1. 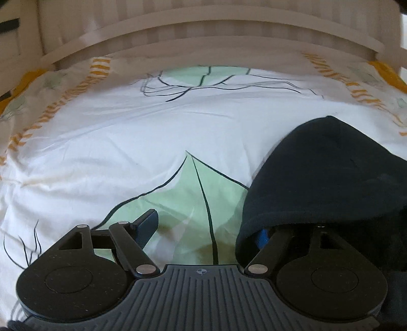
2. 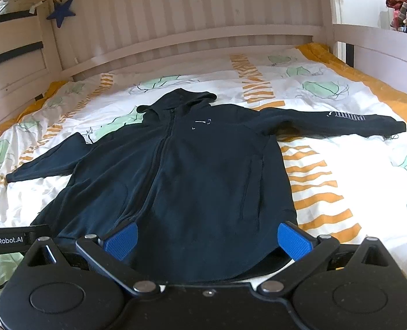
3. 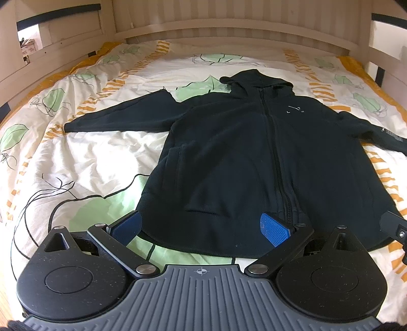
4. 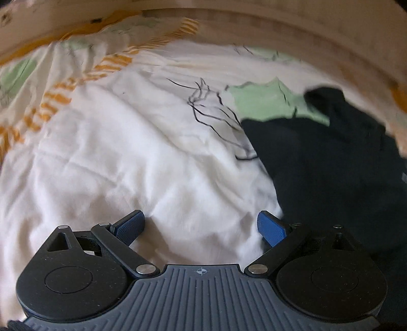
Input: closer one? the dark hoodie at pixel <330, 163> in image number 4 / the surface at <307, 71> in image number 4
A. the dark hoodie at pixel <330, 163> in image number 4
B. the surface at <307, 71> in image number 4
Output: A.
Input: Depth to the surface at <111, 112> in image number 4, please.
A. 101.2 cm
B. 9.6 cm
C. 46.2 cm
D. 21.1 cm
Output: D.
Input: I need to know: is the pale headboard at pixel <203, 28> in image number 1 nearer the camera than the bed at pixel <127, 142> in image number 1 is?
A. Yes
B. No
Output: B.
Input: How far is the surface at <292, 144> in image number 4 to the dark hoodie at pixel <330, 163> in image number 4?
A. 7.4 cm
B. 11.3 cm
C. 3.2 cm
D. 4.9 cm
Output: D.
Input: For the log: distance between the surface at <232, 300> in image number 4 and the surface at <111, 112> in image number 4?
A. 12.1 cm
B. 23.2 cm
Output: B.
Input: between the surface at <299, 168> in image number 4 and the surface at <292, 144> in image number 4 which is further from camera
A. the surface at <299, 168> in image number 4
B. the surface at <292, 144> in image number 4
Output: B.
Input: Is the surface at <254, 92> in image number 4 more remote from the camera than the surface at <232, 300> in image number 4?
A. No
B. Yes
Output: B.
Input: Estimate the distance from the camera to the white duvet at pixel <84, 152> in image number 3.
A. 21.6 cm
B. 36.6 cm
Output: B.
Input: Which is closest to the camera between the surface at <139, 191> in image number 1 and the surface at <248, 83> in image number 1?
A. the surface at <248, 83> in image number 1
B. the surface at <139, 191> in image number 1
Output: B.
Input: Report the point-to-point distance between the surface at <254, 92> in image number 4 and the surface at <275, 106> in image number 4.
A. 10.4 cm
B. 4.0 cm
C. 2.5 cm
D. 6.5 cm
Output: D.
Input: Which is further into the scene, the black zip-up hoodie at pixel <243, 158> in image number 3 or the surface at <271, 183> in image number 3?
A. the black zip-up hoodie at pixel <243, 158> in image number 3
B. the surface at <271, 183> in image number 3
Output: A.
